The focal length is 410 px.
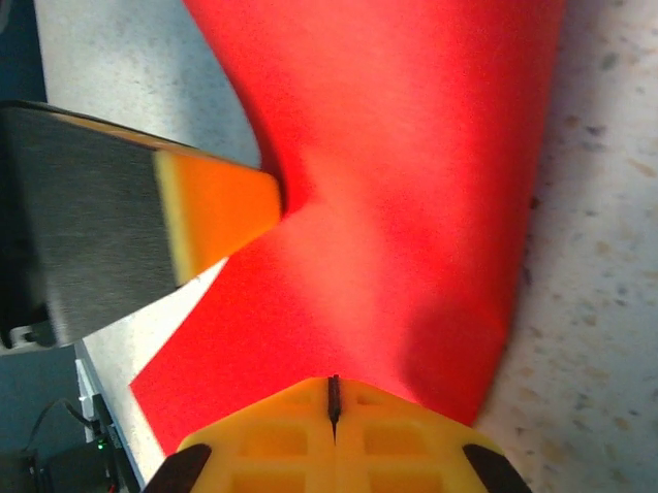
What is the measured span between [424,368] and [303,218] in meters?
0.055

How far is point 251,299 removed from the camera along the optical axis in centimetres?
14.5

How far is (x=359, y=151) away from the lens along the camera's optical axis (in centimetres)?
9.6

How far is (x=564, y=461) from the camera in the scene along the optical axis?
2.78 inches

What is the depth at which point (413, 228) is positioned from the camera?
87mm

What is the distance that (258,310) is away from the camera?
14.3 centimetres

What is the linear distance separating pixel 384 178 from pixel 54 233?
7.8 centimetres

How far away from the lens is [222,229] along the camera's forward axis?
110 millimetres

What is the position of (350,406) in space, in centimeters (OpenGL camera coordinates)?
(0.4, -3.0, -7.5)

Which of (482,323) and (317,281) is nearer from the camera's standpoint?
(482,323)

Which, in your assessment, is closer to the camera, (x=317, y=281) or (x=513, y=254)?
(x=513, y=254)

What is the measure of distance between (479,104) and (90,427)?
2.040ft

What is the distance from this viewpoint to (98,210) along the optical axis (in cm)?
9.5

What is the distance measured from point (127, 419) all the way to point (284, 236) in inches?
14.98

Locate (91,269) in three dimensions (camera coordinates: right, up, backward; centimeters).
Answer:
(-5.8, -0.6, -9.8)

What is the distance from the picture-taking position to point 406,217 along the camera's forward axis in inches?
3.46

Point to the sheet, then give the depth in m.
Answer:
(411,174), 0.084 m

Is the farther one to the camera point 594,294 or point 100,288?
point 100,288
